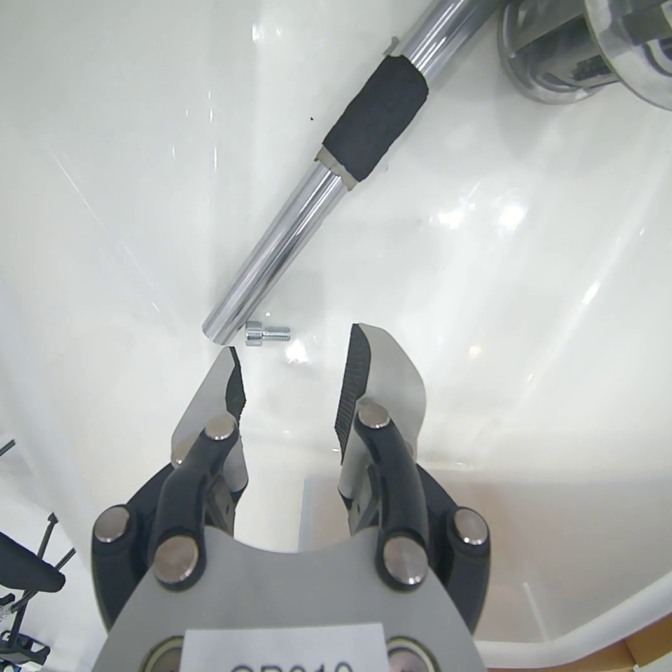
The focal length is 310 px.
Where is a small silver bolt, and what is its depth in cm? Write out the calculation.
Location: (255, 332)
Opposite edges: (245, 333), (289, 333)
Size in the image = 289 - 245 = 44 px
Actual size ≈ 2.3 cm
Depth = focal length * actual size / size in the image = 310 * 2.3 / 44 = 16.2 cm
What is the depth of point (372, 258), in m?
0.137
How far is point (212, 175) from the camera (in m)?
0.125
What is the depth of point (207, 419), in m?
0.090
